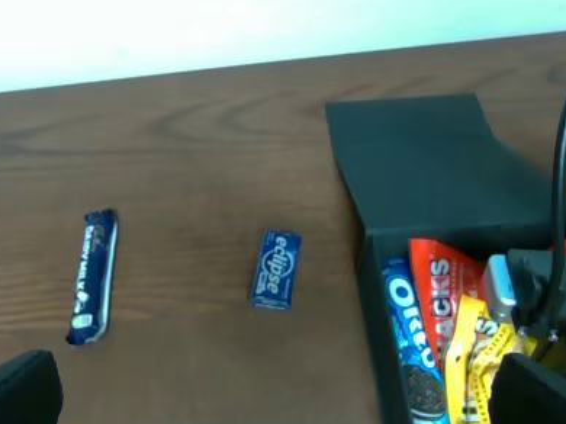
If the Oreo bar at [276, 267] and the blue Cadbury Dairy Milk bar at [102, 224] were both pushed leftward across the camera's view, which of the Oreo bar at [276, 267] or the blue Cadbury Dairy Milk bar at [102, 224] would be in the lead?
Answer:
the blue Cadbury Dairy Milk bar
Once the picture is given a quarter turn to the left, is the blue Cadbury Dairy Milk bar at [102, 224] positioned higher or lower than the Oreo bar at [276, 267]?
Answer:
lower
